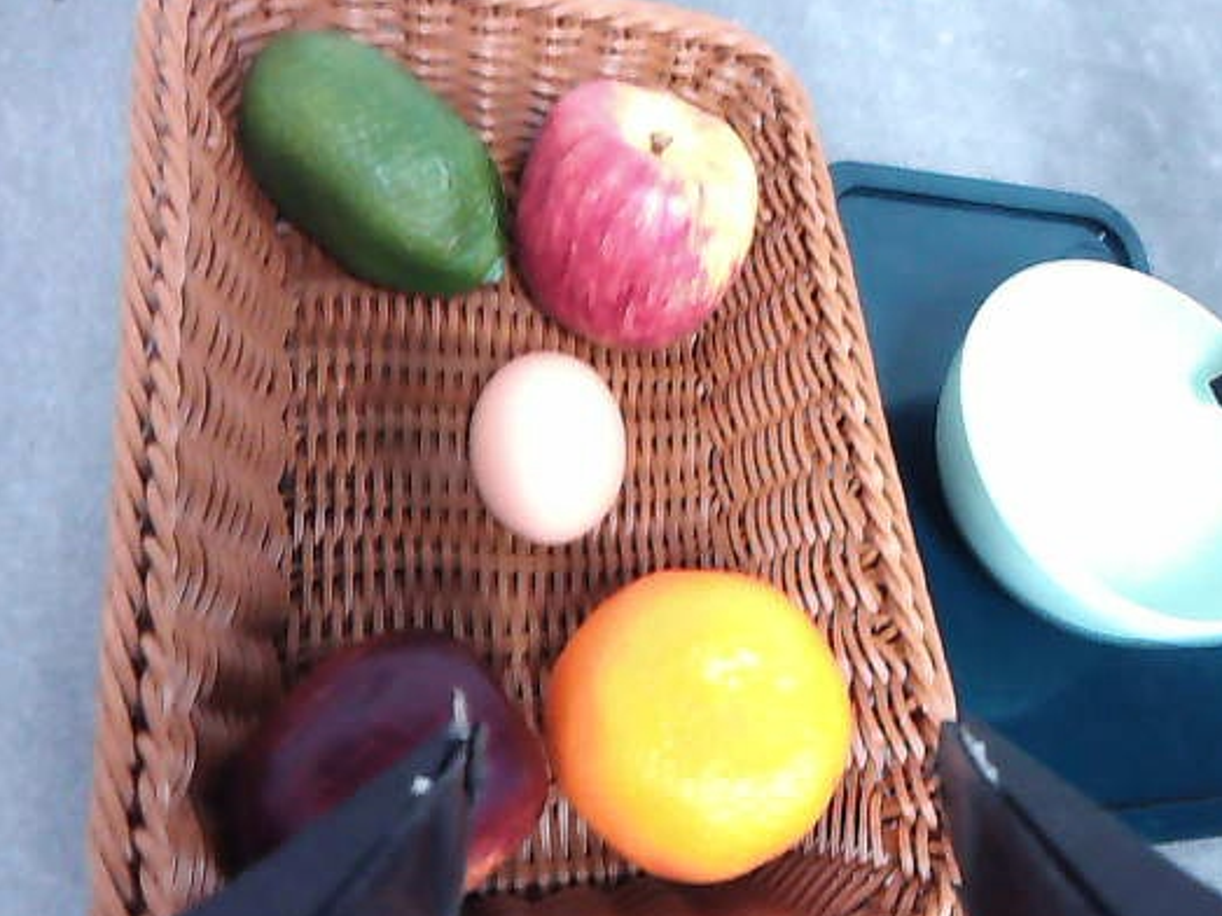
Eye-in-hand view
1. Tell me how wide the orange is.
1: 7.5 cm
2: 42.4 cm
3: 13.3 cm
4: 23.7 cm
1
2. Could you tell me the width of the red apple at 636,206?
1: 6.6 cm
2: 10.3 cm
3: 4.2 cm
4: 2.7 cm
1
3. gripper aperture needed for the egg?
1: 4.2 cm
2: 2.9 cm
1
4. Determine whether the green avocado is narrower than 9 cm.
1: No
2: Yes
2
